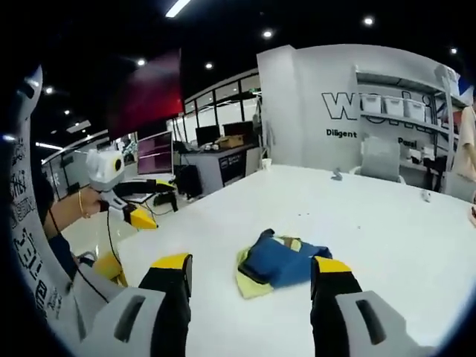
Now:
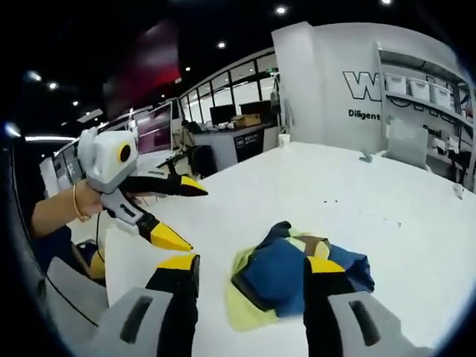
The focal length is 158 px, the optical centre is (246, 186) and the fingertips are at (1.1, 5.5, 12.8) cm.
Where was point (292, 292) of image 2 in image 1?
[279, 268]
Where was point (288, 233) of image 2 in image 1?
[272, 235]
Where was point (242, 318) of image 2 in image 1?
[248, 291]
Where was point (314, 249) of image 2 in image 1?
[290, 244]
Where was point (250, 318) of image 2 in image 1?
[254, 290]
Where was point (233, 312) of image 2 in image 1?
[242, 288]
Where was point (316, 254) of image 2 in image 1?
[292, 247]
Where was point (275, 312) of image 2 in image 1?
[270, 284]
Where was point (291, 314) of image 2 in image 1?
[281, 284]
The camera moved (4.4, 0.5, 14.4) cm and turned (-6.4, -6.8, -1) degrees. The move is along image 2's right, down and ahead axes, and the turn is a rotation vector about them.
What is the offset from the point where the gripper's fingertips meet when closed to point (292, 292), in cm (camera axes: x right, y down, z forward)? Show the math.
Match in image 1: (279, 268)
Lens distortion: too large to triangulate
Depth ≈ 16.8 cm
Right of the camera ≈ 6.1 cm
Down from the camera ≈ 14.0 cm
Offset = (right, down, depth) - fingertips = (6.1, 14.0, 16.8) - (1.1, 5.5, 12.8) = (5.0, 8.5, 4.0) cm
Would closing now pinch that exact spot? no
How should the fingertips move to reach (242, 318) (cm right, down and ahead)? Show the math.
Match in image 1: (248, 291)
Lens distortion: too large to triangulate
Depth ≈ 17.0 cm
Right of the camera ≈ -0.7 cm
Down from the camera ≈ 19.3 cm
Offset = (right, down, depth) - fingertips = (-0.7, 19.3, 17.0) - (1.1, 5.5, 12.8) = (-1.8, 13.8, 4.2) cm
Would closing now pinch that exact spot? no
